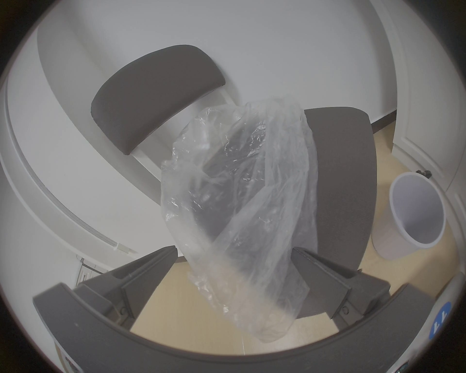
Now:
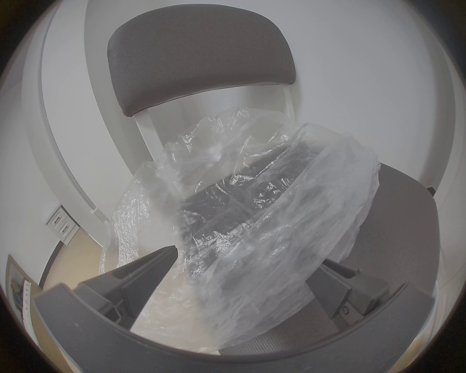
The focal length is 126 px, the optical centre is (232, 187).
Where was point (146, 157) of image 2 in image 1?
[146, 178]
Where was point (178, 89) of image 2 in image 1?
[151, 127]
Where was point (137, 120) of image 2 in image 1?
[133, 155]
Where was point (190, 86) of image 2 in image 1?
[157, 122]
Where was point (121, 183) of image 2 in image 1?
[136, 204]
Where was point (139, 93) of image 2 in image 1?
[130, 139]
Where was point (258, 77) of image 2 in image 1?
[196, 95]
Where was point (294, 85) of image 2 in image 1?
[226, 84]
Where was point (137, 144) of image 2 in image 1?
[137, 172]
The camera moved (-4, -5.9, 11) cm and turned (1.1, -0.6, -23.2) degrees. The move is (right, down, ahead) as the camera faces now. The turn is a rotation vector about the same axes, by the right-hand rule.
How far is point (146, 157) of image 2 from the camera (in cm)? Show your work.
Match in image 1: (146, 178)
Lens distortion: too large to triangulate
Depth by eye: about 24.8 cm
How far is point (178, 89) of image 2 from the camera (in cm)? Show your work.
Match in image 1: (151, 127)
Lens distortion: too large to triangulate
Depth by eye: about 15.0 cm
